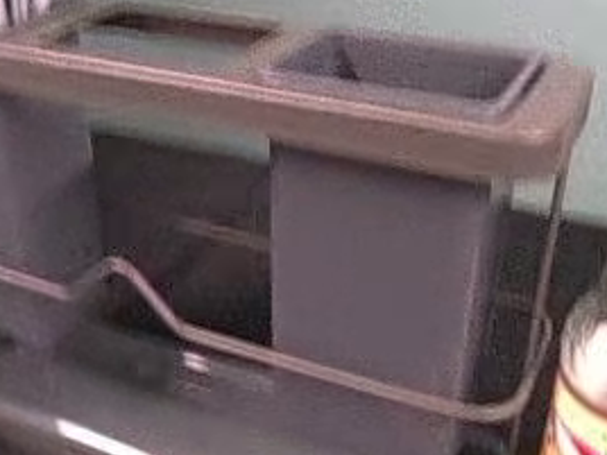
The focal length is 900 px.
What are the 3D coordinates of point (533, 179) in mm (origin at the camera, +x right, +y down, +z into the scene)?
(51, -11, 208)

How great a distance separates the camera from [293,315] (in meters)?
0.27

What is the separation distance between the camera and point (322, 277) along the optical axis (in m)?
0.25

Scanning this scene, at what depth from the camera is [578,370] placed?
244 millimetres

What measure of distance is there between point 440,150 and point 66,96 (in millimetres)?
110

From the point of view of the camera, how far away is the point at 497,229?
0.777 feet

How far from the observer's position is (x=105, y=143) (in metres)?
0.56

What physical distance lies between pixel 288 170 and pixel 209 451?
129mm

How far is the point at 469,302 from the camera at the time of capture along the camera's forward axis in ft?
0.77

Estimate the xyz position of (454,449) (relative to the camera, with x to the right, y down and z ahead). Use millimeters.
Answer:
(43, 65, 263)

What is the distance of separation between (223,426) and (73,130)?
0.12m

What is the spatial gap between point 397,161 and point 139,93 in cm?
7.5

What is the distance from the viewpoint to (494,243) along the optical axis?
0.794ft

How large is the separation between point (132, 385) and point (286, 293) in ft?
0.40

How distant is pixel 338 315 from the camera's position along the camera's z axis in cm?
25.7

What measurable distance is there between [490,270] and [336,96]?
65mm

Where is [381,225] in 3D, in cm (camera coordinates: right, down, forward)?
(2.0, 0.0, 23.6)

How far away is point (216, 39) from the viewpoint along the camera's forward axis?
0.28 metres
